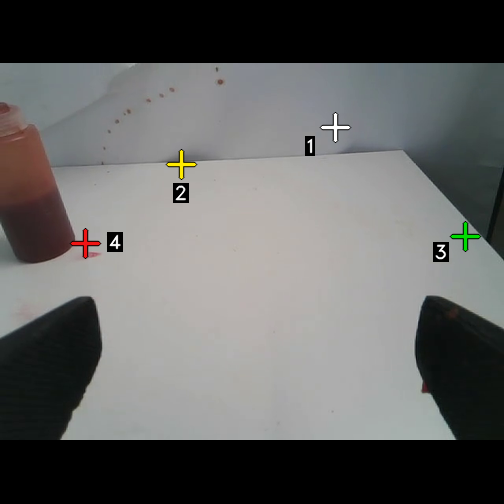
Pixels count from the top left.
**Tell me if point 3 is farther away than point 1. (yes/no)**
No.

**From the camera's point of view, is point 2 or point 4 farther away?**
point 2

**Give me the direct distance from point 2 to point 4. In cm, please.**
27.8

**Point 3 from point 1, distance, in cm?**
32.6

